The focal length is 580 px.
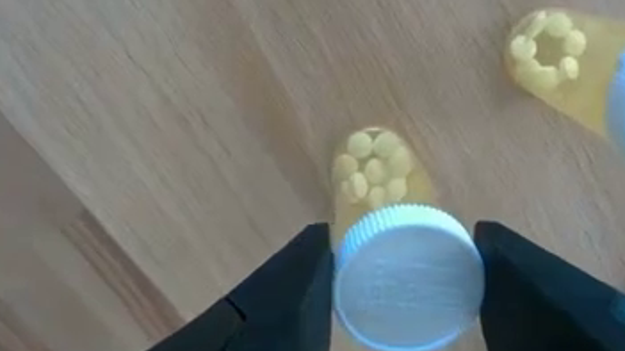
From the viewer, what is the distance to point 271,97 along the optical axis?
0.148 meters

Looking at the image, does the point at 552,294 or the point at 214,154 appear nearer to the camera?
the point at 552,294

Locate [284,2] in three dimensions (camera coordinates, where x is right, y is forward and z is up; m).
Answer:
(-0.007, 0.143, 0.043)

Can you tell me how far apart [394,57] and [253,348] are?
0.104 meters

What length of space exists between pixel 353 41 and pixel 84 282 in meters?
0.245

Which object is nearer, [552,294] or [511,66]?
[552,294]

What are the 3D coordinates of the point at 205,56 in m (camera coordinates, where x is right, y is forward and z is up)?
(-0.026, 0.143, 0.029)

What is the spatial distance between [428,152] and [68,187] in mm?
96

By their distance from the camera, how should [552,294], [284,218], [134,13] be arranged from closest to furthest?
[552,294] → [134,13] → [284,218]

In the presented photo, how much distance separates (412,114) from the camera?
15.7cm

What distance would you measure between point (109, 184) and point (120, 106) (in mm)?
21

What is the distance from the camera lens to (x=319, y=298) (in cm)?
8.4

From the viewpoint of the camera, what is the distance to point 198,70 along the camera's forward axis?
144 mm

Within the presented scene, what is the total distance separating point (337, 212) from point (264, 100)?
0.120ft

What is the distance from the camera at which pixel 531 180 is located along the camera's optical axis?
165 millimetres

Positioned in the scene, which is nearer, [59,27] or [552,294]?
[552,294]

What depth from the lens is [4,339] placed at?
0.339m

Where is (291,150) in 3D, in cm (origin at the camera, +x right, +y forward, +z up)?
(-0.5, 15.3, 0.7)

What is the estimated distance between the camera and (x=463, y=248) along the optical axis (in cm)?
9.4

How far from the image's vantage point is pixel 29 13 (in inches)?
5.41

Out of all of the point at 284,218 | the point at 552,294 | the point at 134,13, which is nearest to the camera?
the point at 552,294

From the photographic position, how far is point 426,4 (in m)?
0.147
